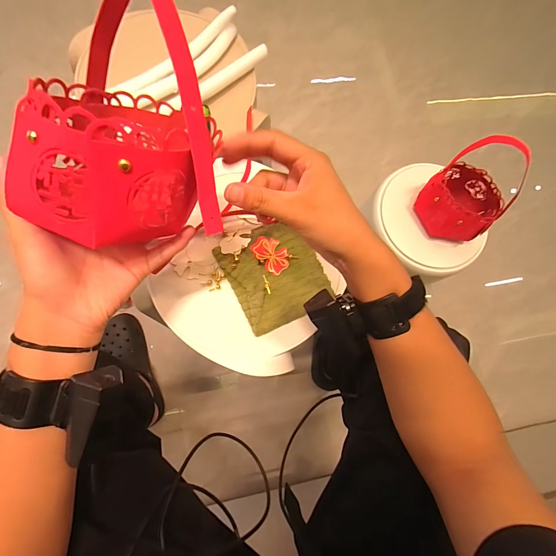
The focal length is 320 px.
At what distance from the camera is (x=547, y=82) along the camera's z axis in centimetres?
109.0

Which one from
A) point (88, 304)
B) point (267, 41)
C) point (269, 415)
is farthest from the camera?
point (267, 41)

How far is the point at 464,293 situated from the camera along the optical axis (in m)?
0.947

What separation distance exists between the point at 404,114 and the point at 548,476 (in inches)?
46.19

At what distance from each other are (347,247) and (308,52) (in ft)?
3.454

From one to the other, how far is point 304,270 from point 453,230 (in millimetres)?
312

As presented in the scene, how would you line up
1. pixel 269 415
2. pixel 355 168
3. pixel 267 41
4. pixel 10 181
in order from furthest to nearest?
pixel 267 41
pixel 355 168
pixel 269 415
pixel 10 181

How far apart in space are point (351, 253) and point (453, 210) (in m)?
0.358

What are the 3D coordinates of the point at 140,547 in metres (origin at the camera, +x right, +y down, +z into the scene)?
(-0.135, 0.263, 0.310)

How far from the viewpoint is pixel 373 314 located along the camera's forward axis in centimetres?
27.2

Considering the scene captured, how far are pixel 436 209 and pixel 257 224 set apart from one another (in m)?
0.325

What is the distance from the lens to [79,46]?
0.446 m

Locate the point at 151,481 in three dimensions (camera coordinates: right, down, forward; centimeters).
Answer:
(-13.6, 21.9, 34.1)

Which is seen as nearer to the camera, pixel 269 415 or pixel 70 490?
pixel 70 490

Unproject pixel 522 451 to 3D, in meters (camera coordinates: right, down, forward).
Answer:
(0.766, 0.545, 0.992)

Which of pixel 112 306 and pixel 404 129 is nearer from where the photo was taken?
pixel 112 306

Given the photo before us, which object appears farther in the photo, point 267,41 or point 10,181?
point 267,41

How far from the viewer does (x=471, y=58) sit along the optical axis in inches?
42.05

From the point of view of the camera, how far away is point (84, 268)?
0.839ft

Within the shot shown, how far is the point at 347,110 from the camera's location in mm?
996

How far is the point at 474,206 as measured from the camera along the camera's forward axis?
59.2 cm

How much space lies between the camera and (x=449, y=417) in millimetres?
263

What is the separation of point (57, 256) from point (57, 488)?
0.585 feet
